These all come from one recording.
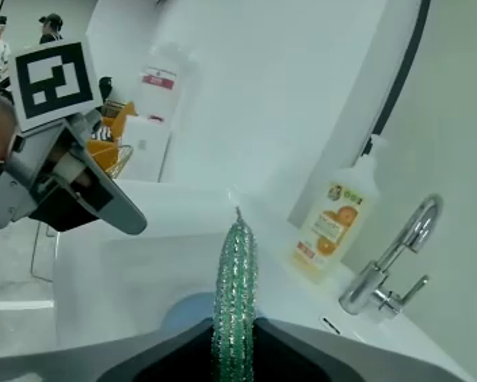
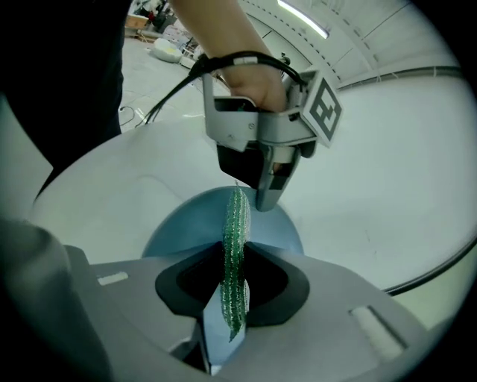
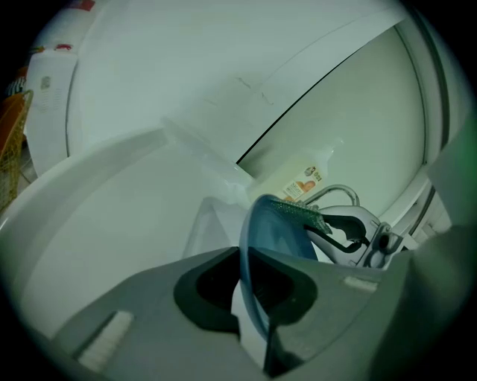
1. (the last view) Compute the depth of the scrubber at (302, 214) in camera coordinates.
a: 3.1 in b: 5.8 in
b: 5.8 in
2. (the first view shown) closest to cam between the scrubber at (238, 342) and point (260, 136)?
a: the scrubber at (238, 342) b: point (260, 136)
a: the scrubber at (238, 342)
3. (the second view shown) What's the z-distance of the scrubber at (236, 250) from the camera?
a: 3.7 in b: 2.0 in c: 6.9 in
a: 3.7 in
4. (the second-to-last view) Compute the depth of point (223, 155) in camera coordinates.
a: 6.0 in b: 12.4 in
a: 6.0 in
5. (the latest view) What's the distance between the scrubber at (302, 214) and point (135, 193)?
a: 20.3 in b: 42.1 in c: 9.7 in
c: 9.7 in
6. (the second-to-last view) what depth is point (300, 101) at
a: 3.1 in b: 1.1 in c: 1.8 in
a: 3.1 in
